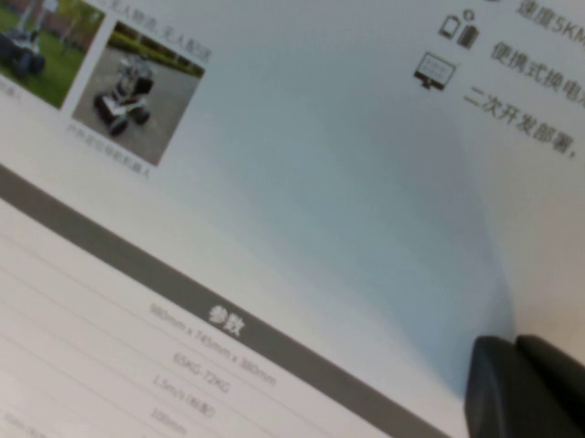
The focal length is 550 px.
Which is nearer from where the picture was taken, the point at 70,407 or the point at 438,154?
the point at 438,154

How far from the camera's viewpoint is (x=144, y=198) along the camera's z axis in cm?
13.6

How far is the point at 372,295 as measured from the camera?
12.7cm

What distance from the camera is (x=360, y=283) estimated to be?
0.127 meters

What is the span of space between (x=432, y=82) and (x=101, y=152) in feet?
0.265

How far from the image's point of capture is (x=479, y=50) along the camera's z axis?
12.1cm

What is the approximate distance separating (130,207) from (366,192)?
0.058 meters

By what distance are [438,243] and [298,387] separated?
0.154 ft

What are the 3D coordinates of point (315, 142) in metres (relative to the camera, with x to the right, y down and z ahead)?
(0.006, -0.020, 0.127)

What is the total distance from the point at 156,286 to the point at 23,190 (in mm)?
43

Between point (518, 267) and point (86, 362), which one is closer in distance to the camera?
point (518, 267)

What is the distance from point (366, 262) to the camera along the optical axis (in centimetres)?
12.7

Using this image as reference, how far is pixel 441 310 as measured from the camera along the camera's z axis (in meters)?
0.125

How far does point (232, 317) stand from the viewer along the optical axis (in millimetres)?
134

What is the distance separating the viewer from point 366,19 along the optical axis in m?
0.124

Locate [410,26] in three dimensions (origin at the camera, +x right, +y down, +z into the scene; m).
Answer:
(0.026, -0.045, 0.123)

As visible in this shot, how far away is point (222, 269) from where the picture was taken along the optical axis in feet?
0.437

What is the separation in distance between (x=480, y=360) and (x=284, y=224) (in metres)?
0.051

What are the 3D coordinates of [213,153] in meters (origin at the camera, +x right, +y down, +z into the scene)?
(-0.018, -0.018, 0.132)

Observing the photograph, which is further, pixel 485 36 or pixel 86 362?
pixel 86 362

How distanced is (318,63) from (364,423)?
0.275 ft
